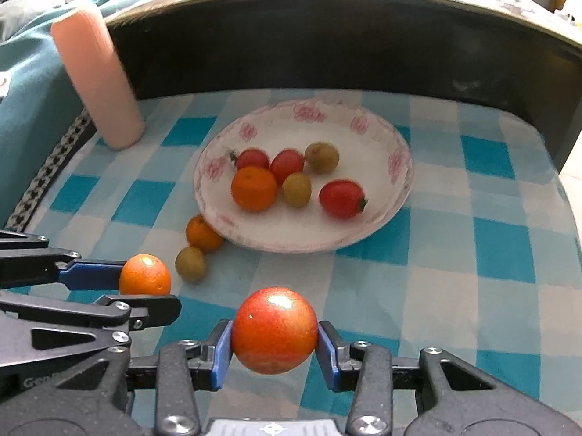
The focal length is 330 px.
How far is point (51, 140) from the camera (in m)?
0.327
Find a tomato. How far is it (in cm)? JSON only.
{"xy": [274, 330], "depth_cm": 12.4}
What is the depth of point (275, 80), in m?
0.361
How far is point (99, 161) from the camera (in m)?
0.361
